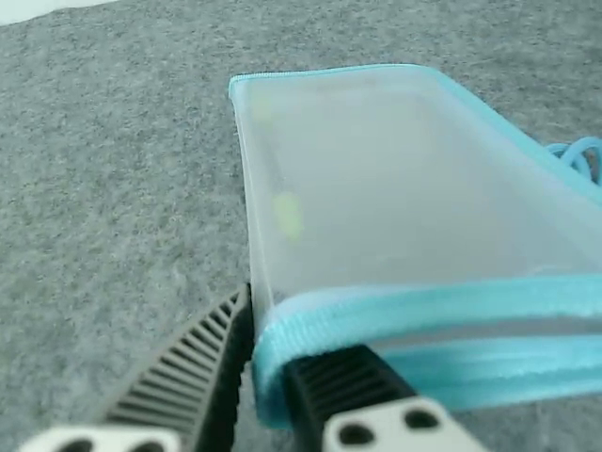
camera depth of the spot at pixel [188, 137] (cm)	27.5
lens-to-spot at pixel [243, 427] distance (cm)	17.5
proximity winner the spot at pixel [451, 32] vs the spot at pixel [168, 370]	spot at pixel [168, 370]
the spot at pixel [452, 20] camera depth (cm)	31.2
estimated depth of the spot at pixel [44, 42] (cm)	35.1
the spot at pixel [9, 45] ↔ the spot at pixel [168, 370] distance (cm)	38.8
